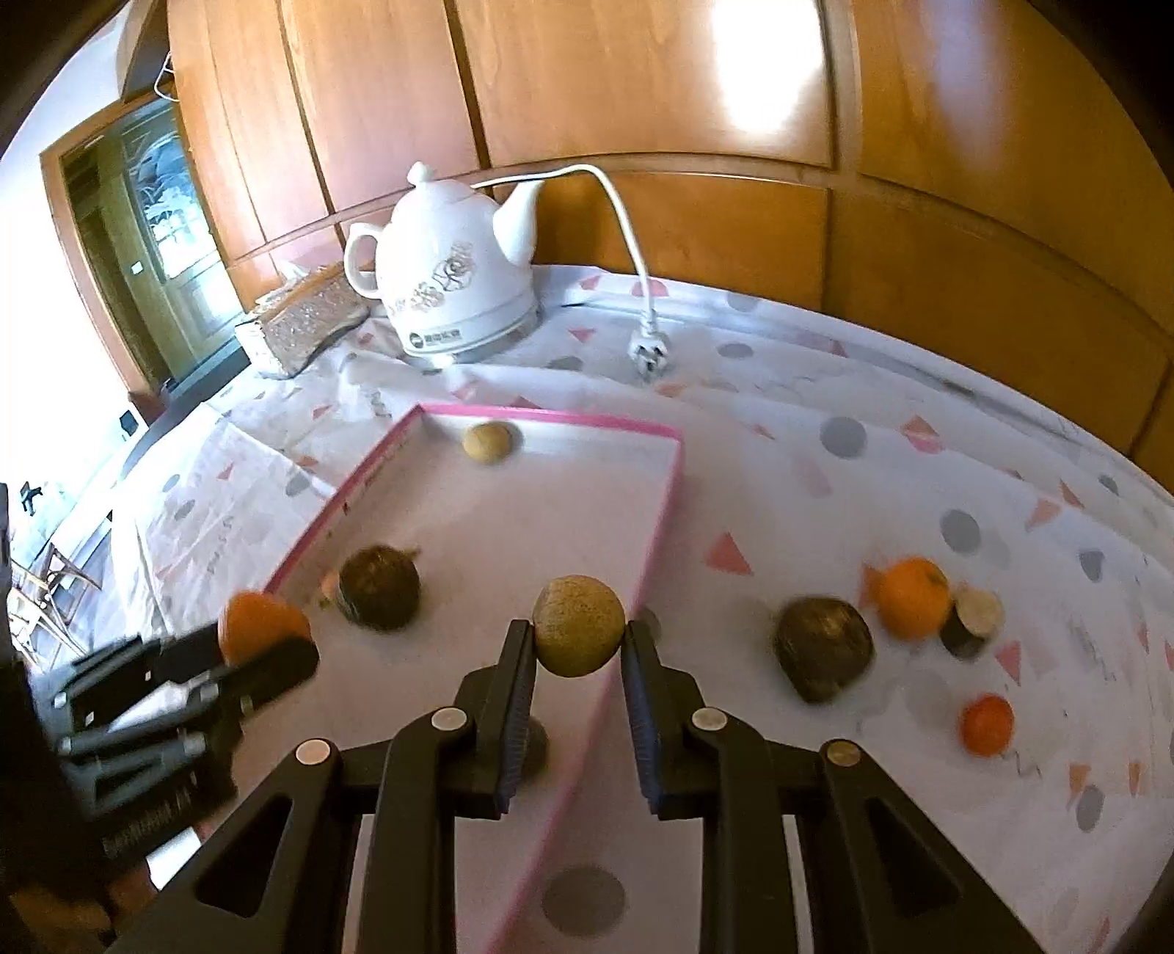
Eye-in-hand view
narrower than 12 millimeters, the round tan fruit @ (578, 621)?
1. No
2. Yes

1

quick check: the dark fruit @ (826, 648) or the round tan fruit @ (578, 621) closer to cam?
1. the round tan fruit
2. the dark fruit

1

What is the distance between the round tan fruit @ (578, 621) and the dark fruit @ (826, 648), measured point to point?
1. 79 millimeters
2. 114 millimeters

2

